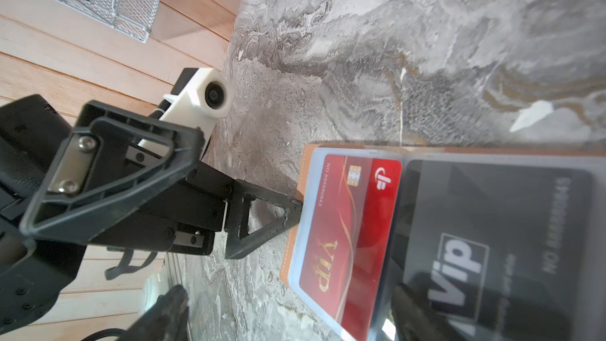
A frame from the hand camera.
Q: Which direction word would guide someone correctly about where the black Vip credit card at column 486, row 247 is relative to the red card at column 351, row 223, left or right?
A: Right
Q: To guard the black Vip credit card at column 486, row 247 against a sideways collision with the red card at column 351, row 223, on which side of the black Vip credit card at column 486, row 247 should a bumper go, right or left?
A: Left
